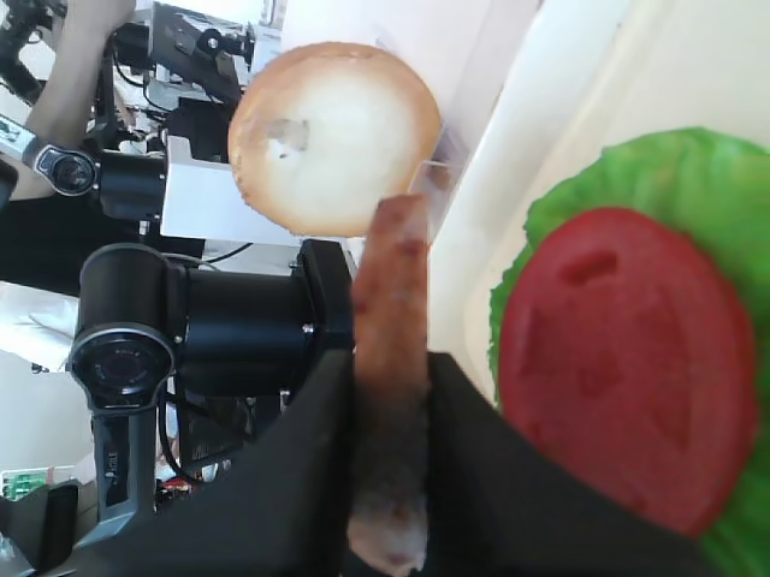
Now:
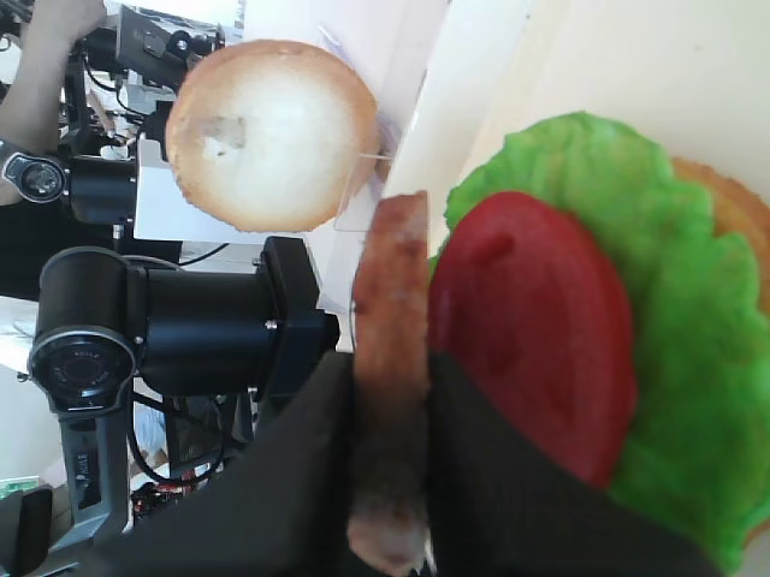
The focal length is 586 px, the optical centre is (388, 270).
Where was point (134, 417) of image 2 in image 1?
[166, 417]
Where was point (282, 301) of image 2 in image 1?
[319, 305]
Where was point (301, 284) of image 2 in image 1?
[338, 288]
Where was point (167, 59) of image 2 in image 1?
[198, 57]
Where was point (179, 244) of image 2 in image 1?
[203, 242]
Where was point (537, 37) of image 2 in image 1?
[627, 49]
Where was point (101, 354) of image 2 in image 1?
[142, 352]
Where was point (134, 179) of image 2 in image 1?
[163, 176]
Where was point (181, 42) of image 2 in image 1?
[211, 40]
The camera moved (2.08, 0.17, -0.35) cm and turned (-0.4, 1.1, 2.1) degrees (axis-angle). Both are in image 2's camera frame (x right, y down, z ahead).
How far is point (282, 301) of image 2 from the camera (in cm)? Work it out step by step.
Same point in image 1: (319, 305)
Lens distortion: small
With the camera's turn undone = (319, 305) rotated by (0.4, -1.1, -2.1) degrees = (309, 304)
Shift in x = 309 − 282 = 27 px
Pixels from centre = 309 − 388 = -79 px
Depth = (focal length × move right − pixels from centre × move ahead) / shift = (586 × 2.08 − (-79) × (-0.35)) / 27 = (1218.88 − 27.65) / 27 = 1191.23 / 27 = 44.1 cm
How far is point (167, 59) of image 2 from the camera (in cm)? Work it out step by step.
Same point in image 1: (198, 57)
Lens distortion: small
With the camera's turn undone = (198, 57) rotated by (0.4, -1.1, -2.1) degrees = (177, 58)
Shift in x = 177 − 167 = 10 px
Pixels from centre = 177 − 388 = -211 px
Depth = (focal length × move right − pixels from centre × move ahead) / shift = (586 × 2.08 − (-211) × (-0.35)) / 10 = (1218.88 − 73.85) / 10 = 1145.03 / 10 = 114.5 cm
